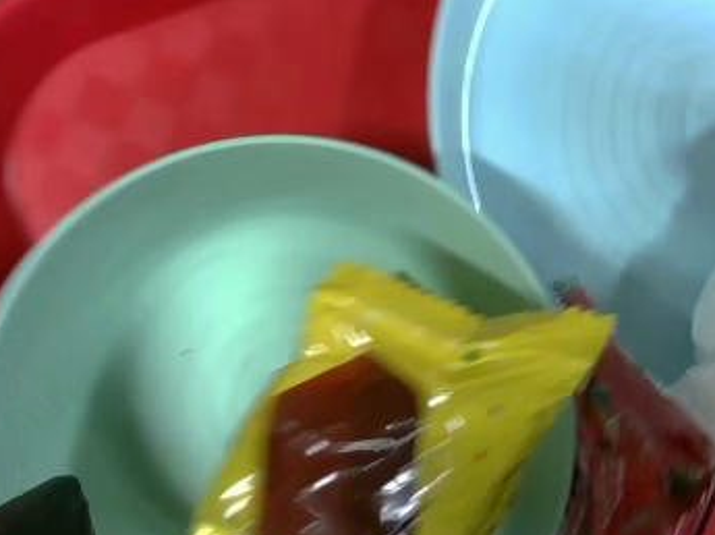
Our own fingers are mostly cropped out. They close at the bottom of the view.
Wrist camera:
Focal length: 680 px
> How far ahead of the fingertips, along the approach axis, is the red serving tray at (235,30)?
11.8 cm
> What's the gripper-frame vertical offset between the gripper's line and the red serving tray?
5.2 cm up
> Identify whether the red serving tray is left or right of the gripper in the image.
left
